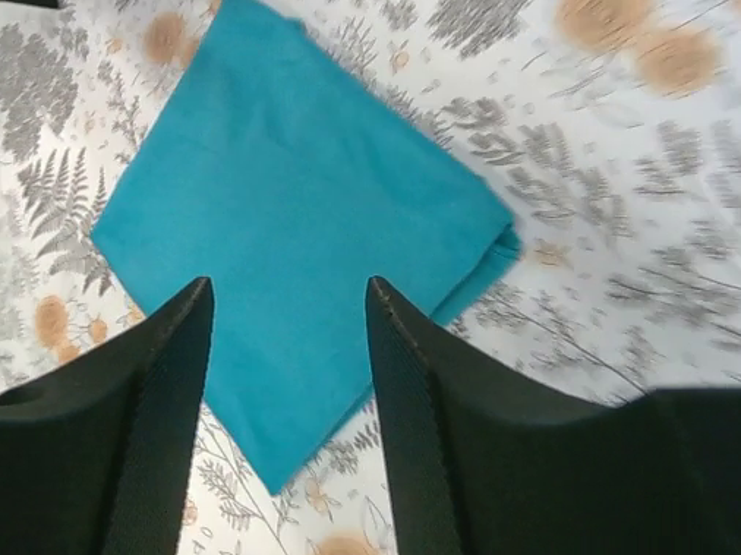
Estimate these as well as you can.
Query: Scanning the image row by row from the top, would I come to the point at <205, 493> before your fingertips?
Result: no
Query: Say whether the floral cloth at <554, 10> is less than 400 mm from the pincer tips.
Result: yes
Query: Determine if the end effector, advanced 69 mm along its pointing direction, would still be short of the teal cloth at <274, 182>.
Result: yes
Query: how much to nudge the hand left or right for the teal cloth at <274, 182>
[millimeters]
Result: left 10 mm
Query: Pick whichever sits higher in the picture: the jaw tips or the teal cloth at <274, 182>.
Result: the teal cloth at <274, 182>
